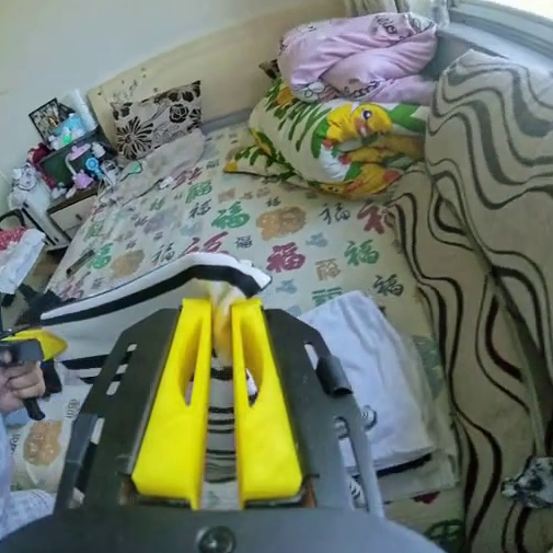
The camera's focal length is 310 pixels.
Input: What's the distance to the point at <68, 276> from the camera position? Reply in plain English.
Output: In this image, the depth of the point at <68, 276> is roughly 1252 millimeters.
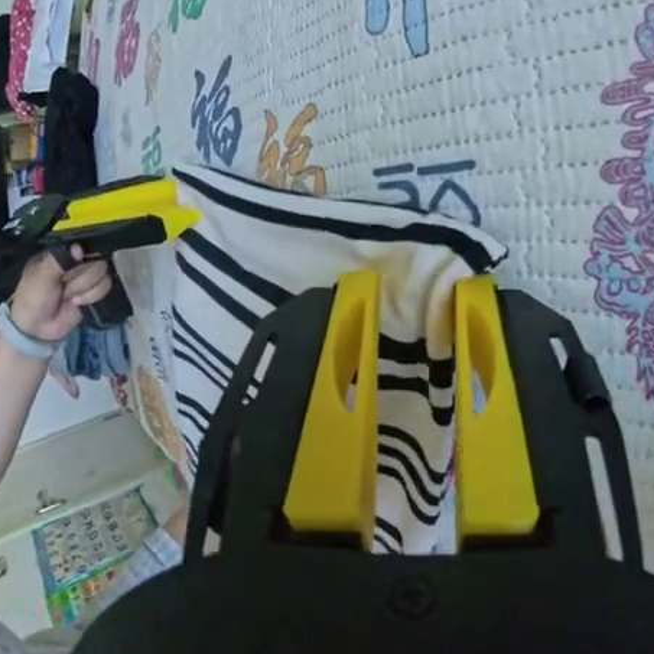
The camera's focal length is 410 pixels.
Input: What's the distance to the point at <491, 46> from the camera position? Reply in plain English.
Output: In this image, the depth of the point at <491, 46> is roughly 120 millimeters.
